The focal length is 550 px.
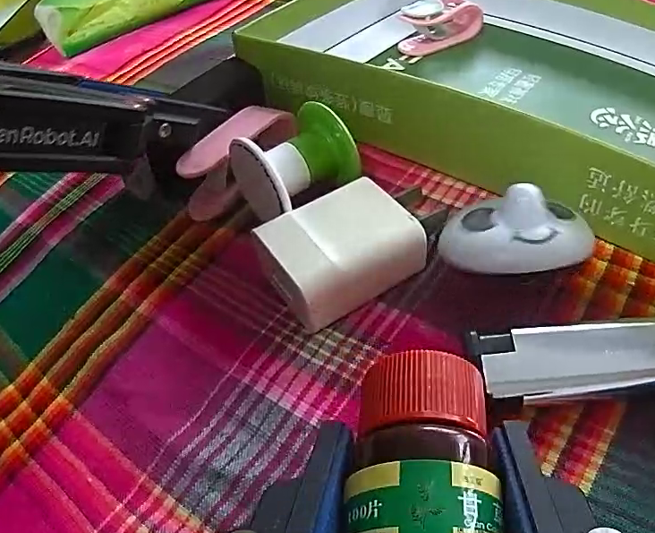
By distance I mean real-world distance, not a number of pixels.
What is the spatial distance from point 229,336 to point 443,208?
81mm

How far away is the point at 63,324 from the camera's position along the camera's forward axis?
0.168m

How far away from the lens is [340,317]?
0.152 meters

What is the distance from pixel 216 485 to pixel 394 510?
55 mm

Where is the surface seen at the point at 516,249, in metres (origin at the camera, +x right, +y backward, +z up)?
(0.048, -0.136, 0.005)

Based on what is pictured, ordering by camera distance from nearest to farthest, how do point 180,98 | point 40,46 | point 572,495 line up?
point 572,495
point 180,98
point 40,46

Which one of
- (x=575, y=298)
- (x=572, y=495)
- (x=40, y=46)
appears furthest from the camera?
(x=40, y=46)

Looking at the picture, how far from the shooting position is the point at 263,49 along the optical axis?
20.7 cm

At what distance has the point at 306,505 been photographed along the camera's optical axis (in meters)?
0.089

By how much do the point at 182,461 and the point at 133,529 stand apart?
0.022m

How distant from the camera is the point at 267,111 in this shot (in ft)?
0.641

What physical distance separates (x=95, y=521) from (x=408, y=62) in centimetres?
22.6

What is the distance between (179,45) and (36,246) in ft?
0.547

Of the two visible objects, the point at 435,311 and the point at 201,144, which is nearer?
the point at 435,311

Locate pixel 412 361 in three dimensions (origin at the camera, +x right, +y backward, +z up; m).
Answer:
(0.017, -0.110, -0.019)

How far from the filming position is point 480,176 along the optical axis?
7.01 inches

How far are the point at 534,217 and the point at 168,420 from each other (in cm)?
11.2

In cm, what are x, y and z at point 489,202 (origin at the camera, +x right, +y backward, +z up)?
(4.5, -14.9, 1.8)

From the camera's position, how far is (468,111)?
0.164 m

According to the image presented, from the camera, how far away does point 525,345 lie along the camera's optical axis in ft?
0.423

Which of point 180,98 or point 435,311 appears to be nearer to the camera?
point 435,311

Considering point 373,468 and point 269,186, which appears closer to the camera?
point 373,468

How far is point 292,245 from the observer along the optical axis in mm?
149
